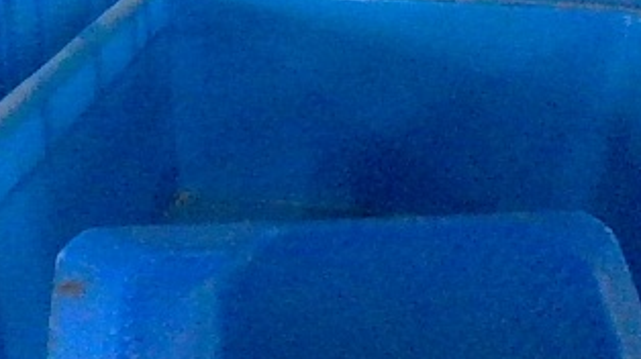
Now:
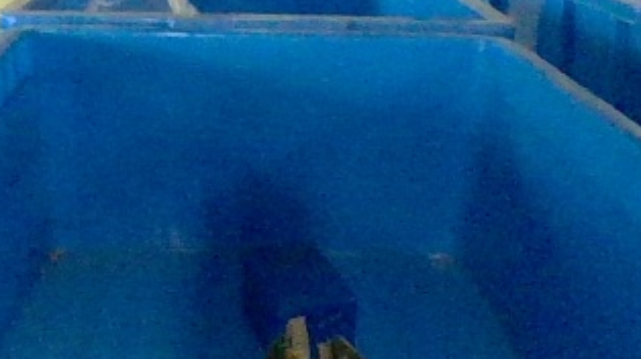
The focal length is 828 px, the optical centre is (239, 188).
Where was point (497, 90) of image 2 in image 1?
[637, 72]
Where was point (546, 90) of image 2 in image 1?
out of view
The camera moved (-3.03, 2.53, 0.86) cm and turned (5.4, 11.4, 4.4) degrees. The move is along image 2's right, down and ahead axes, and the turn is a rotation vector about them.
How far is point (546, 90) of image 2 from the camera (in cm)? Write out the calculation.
Match in image 1: out of view, so can't triangulate
Depth by eye ≈ 42.5 cm
